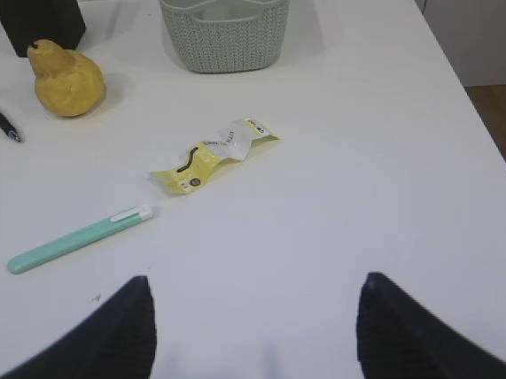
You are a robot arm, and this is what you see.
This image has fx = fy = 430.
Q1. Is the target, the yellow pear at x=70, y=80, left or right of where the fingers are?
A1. left

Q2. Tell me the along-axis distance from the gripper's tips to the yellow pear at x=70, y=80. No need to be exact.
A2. about 15 in

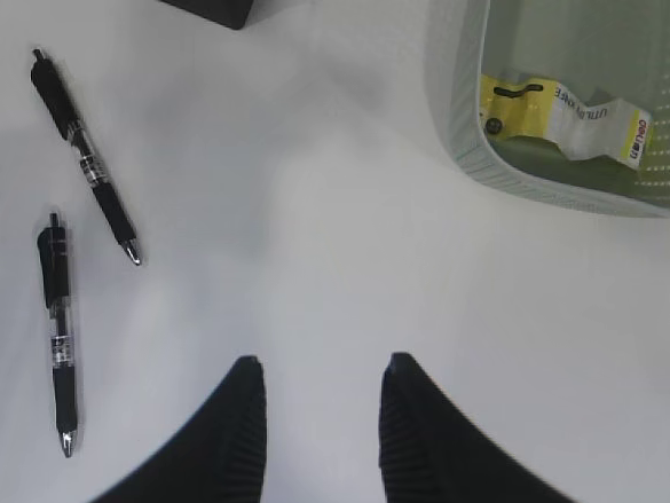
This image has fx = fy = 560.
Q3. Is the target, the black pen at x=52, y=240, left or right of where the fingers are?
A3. left

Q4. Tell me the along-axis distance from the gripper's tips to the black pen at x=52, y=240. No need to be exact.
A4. about 9 in

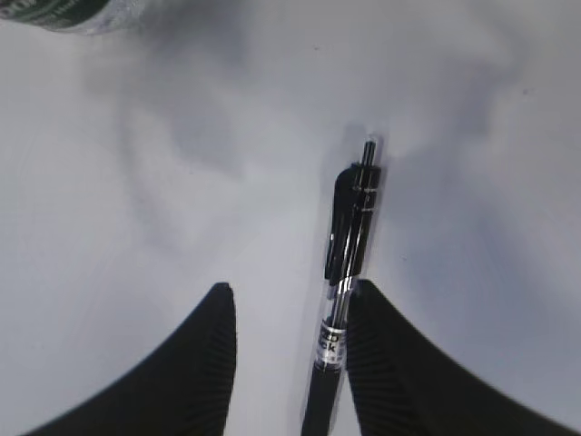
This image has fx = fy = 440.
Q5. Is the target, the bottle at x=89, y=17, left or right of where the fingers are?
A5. left

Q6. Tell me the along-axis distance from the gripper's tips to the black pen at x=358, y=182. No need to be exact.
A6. about 2 in

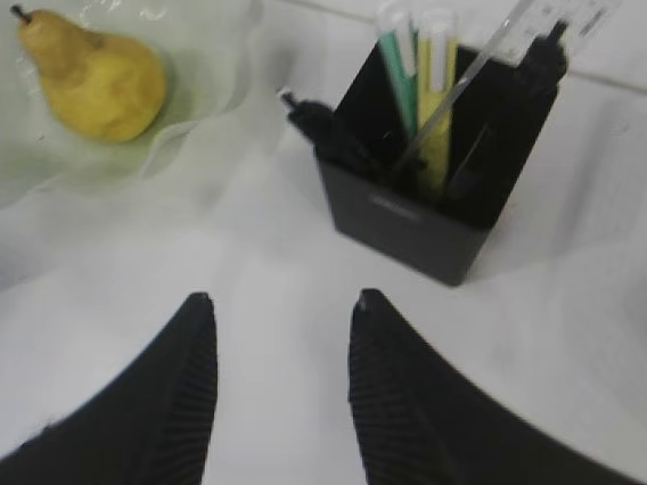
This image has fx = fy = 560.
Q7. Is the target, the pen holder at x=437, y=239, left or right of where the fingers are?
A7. right

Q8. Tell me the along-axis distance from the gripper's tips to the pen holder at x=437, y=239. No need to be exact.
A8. about 4 in

